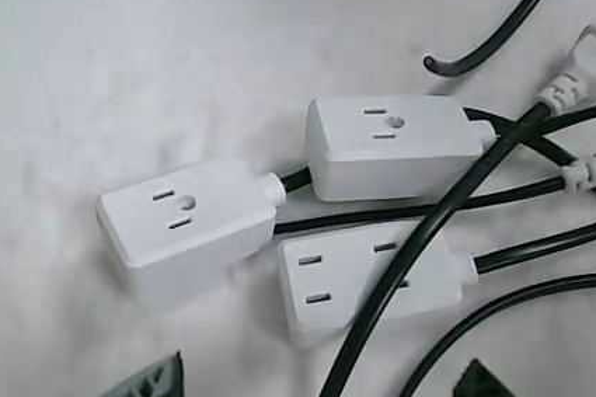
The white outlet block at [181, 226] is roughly 45 millimeters across.
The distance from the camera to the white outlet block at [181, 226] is 162 millimeters.
